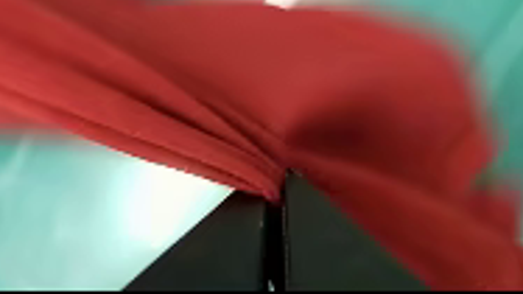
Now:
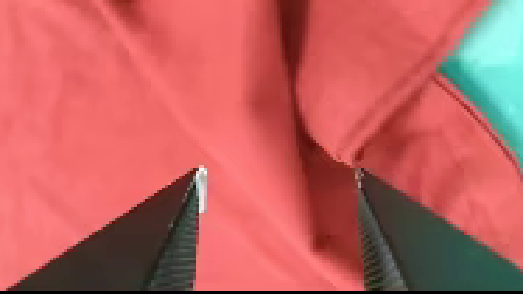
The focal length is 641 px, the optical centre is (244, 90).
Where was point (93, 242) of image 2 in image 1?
on the gripper
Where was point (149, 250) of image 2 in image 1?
on the gripper
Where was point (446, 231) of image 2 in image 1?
on the gripper
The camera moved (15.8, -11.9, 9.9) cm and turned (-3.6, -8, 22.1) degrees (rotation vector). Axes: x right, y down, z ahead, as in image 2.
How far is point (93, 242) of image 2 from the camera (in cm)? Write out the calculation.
Match in image 1: it moves with the camera, so can't triangulate
Depth ≈ 12.0 cm
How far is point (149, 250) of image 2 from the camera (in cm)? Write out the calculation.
Match in image 1: it moves with the camera, so can't triangulate
Depth ≈ 11.7 cm
